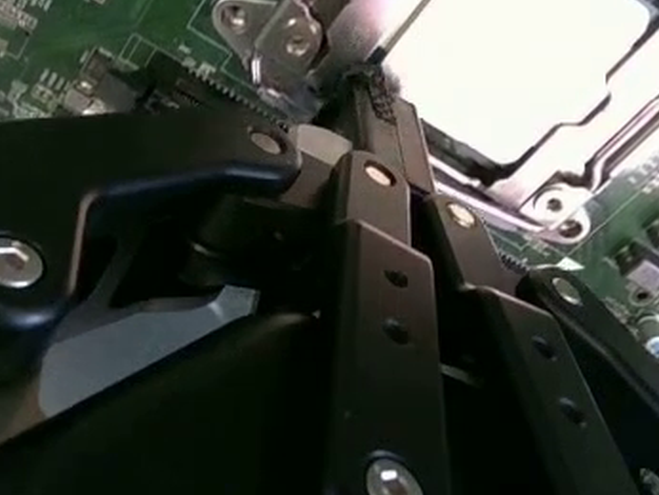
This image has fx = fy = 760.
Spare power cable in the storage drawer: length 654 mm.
I'm trying to tell which is farther from the camera, the point at (431, 412) or the point at (364, 200).
Answer:
point at (364, 200)
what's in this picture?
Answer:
A close-up from a robot gripper with black jointed fingers reaching over a green circuit board, next to a metal bracket around a bright, washed-out square area.
Do you think the point at (271, 315) or the point at (397, 457) is closer to the camera?
Answer:
point at (397, 457)
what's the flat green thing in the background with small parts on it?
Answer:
It's a printed circuit board.
What's the camera's distance to the cpu at (526, 37)? I need it in centimeters.
Answer:
14.5
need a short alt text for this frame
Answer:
Black robot gripper fingers working close to a metal frame on a circuit board.
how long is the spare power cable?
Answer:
The spare power cable is 654 mm long.
distance from camera to the point at (67, 444)? I need it in centimeters.
Answer:
6.5
